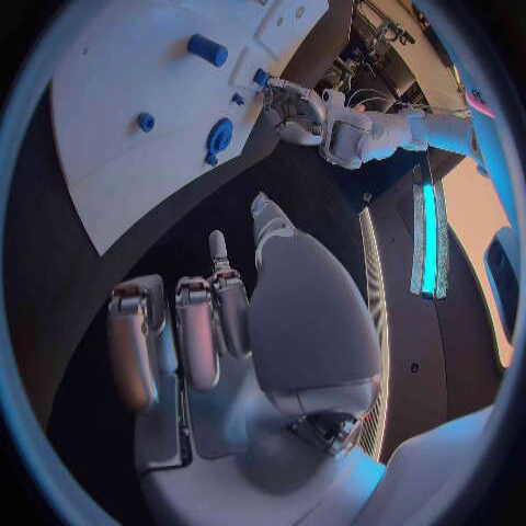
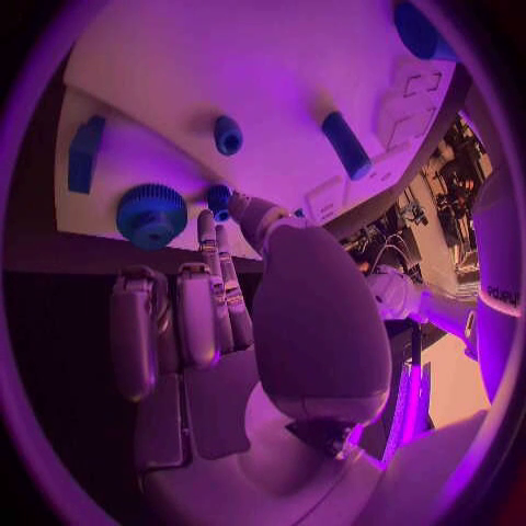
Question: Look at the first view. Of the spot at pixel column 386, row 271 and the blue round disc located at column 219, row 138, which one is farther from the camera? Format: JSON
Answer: {"answer": "spot at pixel column 386, row 271"}

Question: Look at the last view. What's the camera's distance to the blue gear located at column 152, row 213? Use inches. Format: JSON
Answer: {"answer_in": 3.5}

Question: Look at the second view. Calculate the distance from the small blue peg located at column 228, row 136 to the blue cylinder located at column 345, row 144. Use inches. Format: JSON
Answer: {"answer_in": 2.7}

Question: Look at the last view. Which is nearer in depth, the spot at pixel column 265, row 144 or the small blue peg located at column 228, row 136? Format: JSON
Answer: {"answer": "small blue peg located at column 228, row 136"}

